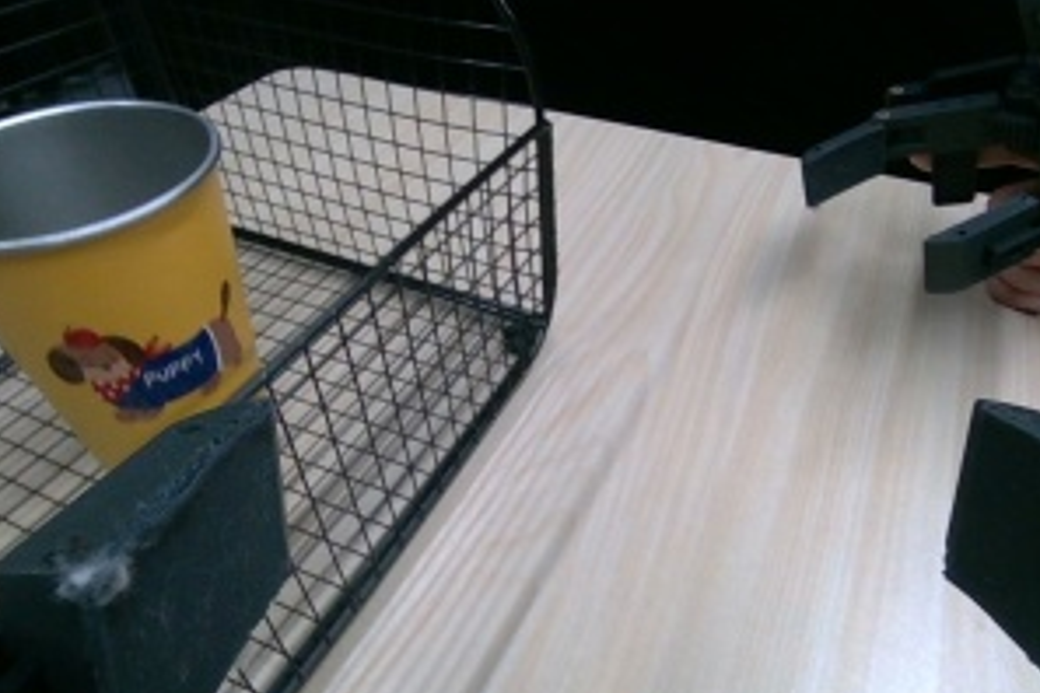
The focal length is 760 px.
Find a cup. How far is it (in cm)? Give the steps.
Pixel: (89, 278)
Edges: (2, 341), (218, 152)
Apparent size = √((218 - 2)² + (341 - 152)²) = 287 px
Real size ≈ 7.8 cm
Distance from the camera = focal length · real size / apparent size = 760 · 7.8 / 287 = 20.7 cm
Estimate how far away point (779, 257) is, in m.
0.392
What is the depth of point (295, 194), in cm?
44.6
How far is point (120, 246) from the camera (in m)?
0.193
